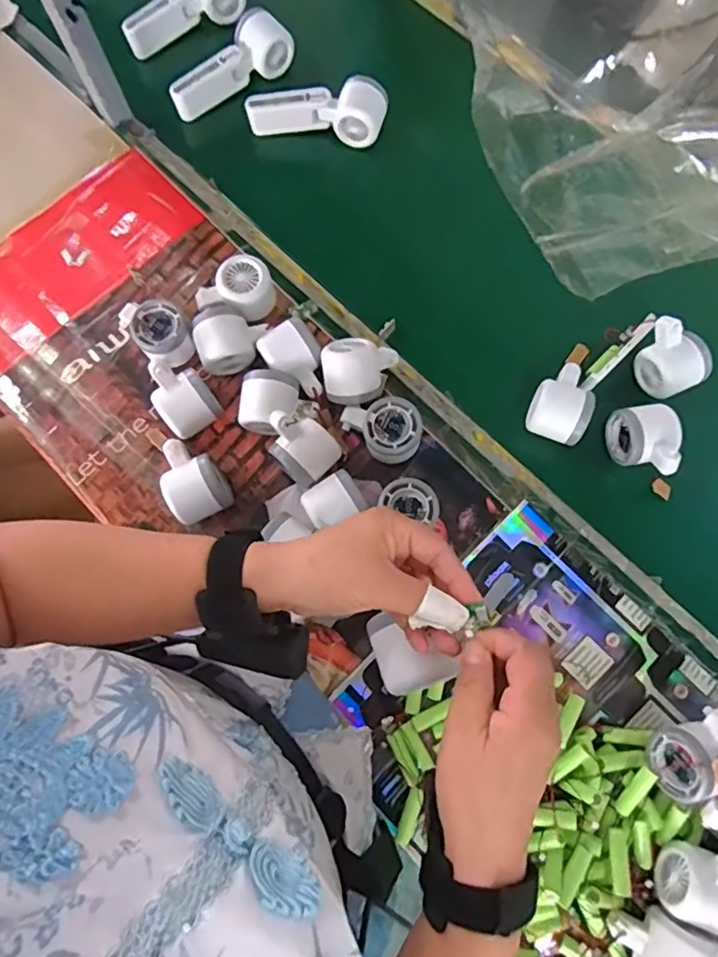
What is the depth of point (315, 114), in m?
0.696
